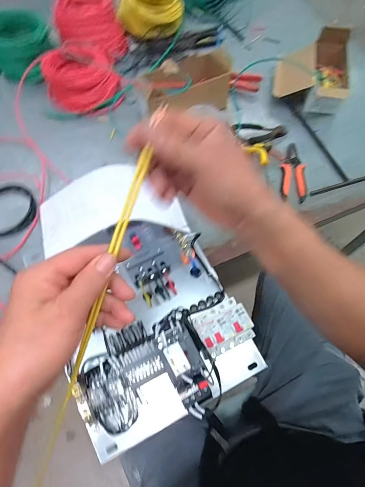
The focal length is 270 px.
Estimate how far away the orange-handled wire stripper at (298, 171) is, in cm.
64.1
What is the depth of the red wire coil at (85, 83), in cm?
71.7
